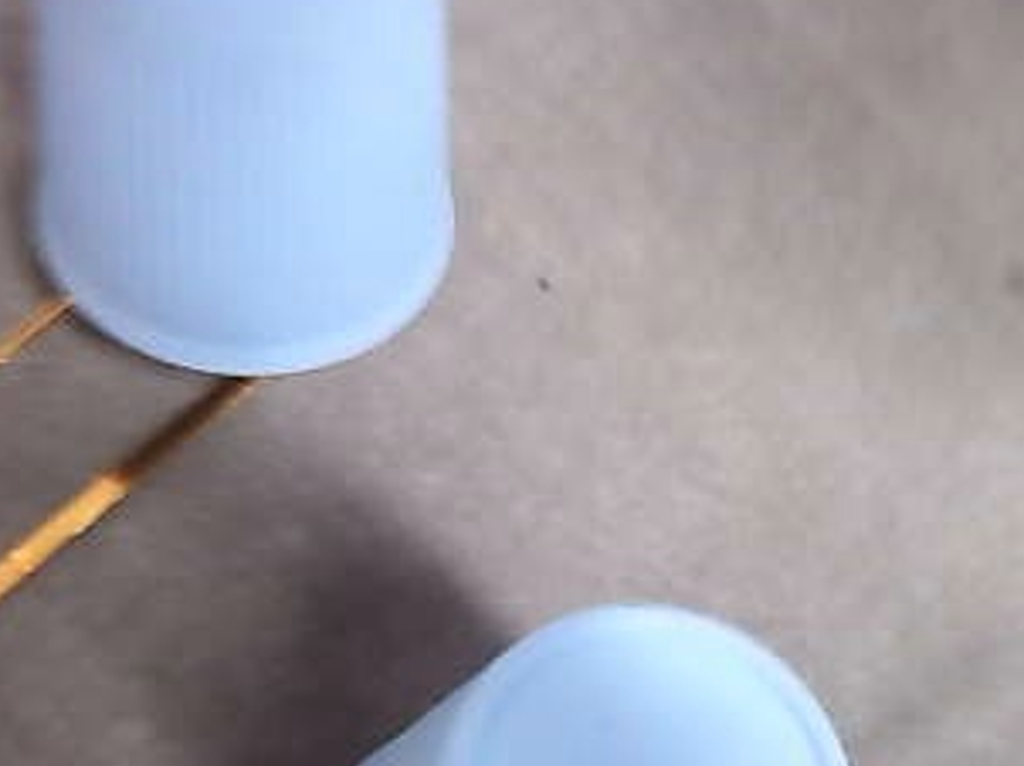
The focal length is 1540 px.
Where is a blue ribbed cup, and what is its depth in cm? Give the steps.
Location: (242, 72)
Endpoints: (38, 28), (442, 28)
Size in the image = 442 - 38 = 404 px
Actual size ~ 6.7 cm
Depth = focal length * actual size / size in the image = 1540 * 6.7 / 404 = 25.5 cm
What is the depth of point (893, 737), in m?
0.350
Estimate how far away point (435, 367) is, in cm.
36.0
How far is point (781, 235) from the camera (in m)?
0.397
